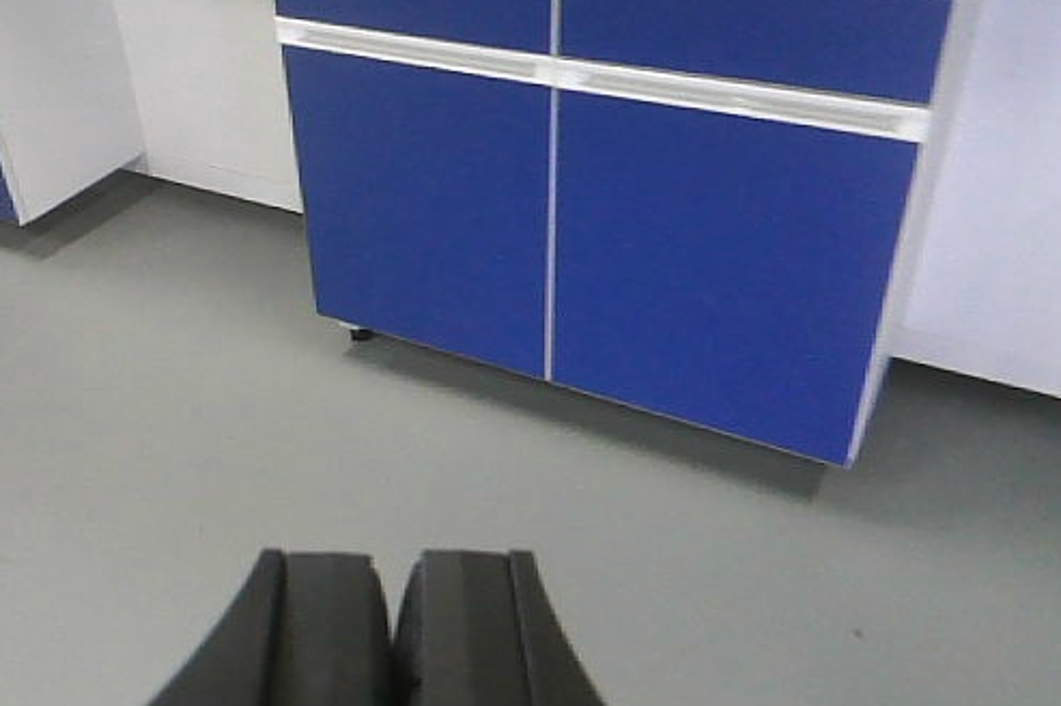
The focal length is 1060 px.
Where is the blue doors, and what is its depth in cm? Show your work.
Location: (599, 209)
Edge pixels: (556, 250), (881, 304)
Apparent size = √((881 − 556)² + (304 − 250)²) = 329 px
Real size ≈ 36.4 cm
Distance from the camera = focal length × real size ÷ apparent size = 1060 × 36.4 ÷ 329 = 117.3 cm
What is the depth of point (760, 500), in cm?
136.2
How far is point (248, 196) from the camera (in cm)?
202.5
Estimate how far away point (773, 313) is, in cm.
118.9
